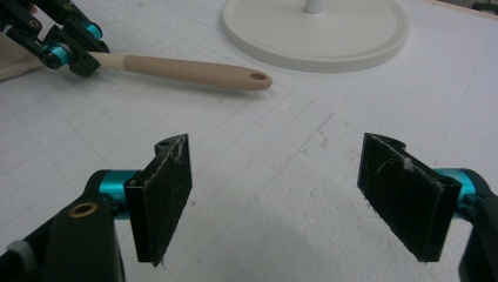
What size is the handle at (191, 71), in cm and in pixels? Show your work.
Real size ≈ 14.9 cm
Edge pixels: (96, 58), (271, 83)
Size in the image = √((271 − 96)² + (83 − 58)²) = 177 px
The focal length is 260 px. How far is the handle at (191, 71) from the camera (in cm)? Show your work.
Distance = focal length × real size ÷ size in the image = 260 × 14.9 ÷ 177 = 21.9 cm
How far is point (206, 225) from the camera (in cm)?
14.5
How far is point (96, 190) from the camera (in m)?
0.072
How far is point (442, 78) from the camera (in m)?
0.228
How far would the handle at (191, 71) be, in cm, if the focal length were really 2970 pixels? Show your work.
Distance = focal length × real size ÷ size in the image = 2970 × 14.9 ÷ 177 = 250.0 cm
